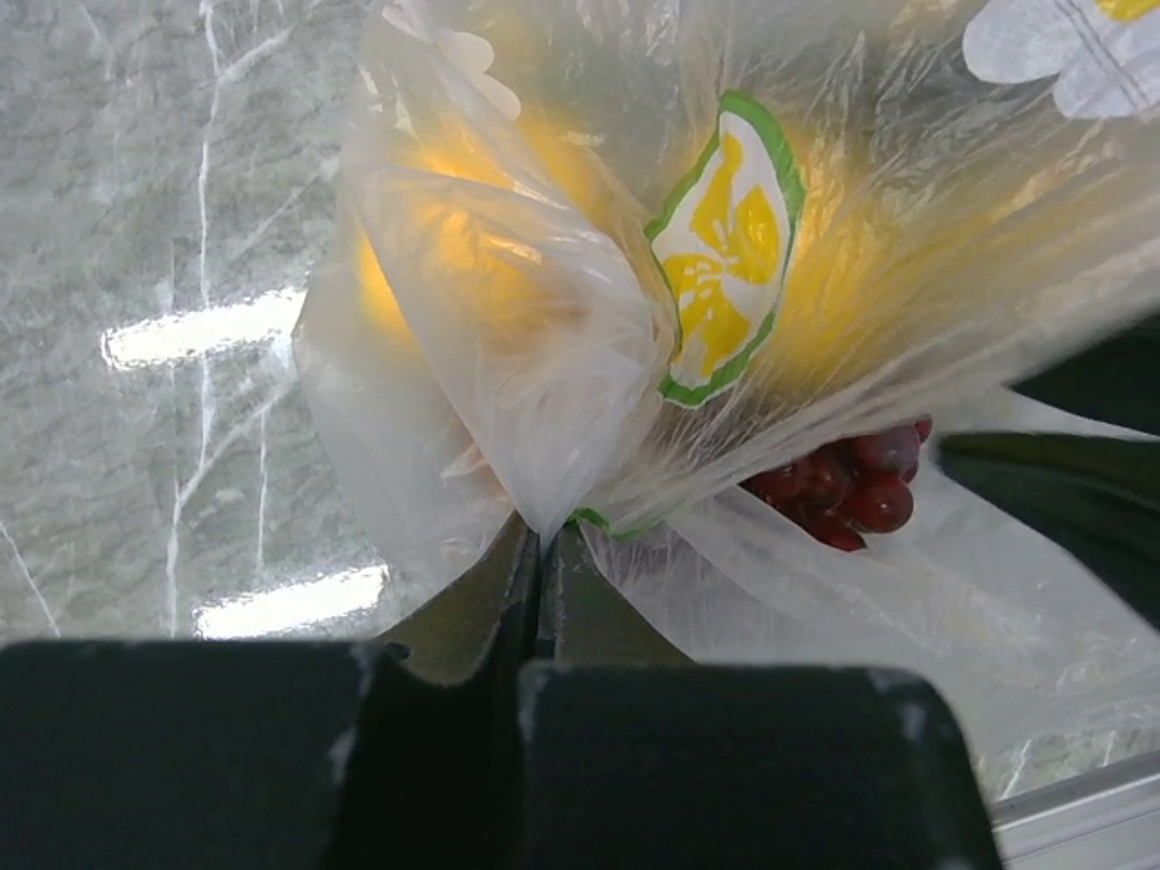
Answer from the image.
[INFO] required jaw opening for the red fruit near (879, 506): 0.8in.
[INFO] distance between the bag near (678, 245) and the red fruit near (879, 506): 4.3in.
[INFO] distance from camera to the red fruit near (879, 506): 9.3in.
